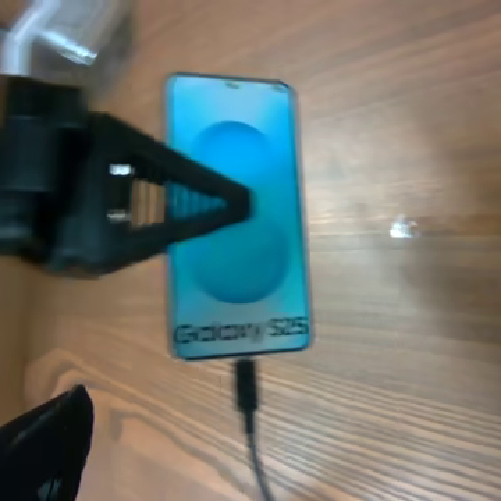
The lateral shift required before the jaws line up with the phone located at (x=237, y=238) is four centimetres to the left.
The phone located at (x=237, y=238) lies ahead of the gripper tips, along the gripper axis, by fourteen centimetres.
